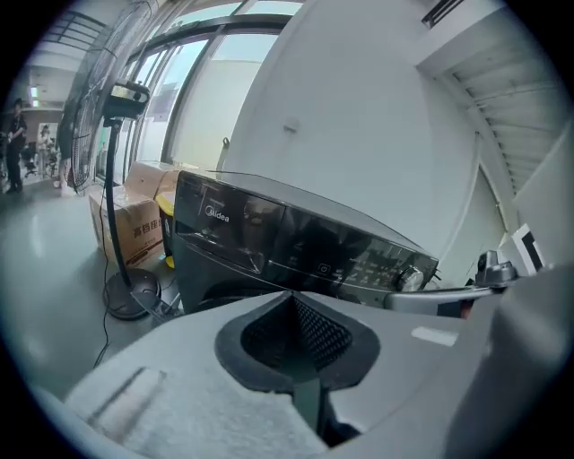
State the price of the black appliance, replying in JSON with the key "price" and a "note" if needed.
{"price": null, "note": "The price can't be told from the photo."}

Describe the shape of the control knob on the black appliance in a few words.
Round

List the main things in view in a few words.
Black Midea appliance, cardboard boxes, standing fan, windows, person, gripper

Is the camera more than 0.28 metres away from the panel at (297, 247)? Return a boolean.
false

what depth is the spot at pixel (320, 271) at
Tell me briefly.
Looks like 0.205 metres.

